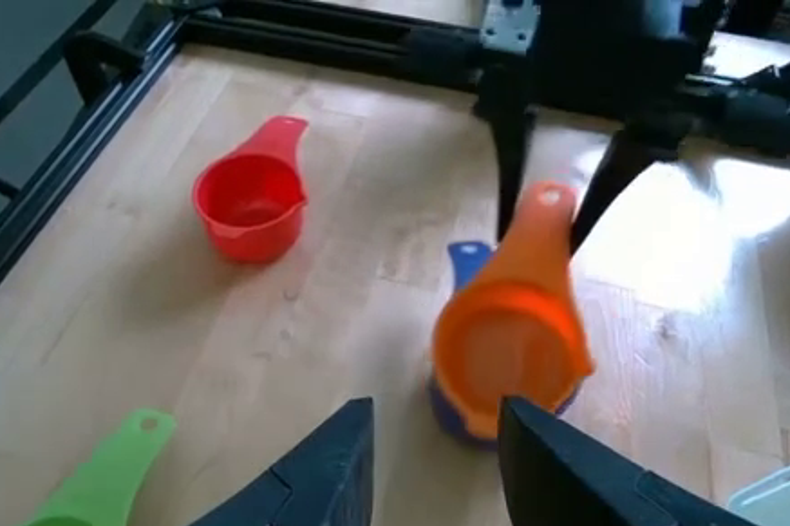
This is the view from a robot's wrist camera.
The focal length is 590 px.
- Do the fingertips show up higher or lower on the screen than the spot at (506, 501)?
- The fingertips are higher in the image.
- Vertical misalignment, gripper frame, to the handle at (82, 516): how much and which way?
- The vertical component of the handle at (82, 516)'s offset from the gripper axis, in the wrist image, is 5.2 inches down.
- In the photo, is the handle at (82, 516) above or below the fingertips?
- In the photo, the handle at (82, 516) is below the fingertips.
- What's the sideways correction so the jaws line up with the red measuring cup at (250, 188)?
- With respect to the gripper tips, the lateral displacement of the red measuring cup at (250, 188) is 4.4 inches to the left.
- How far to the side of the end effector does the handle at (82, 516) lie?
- The TCP must translate sideways to align with the handle at (82, 516), by 6.5 inches to the left.
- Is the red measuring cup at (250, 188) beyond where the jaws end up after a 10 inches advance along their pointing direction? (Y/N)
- Y
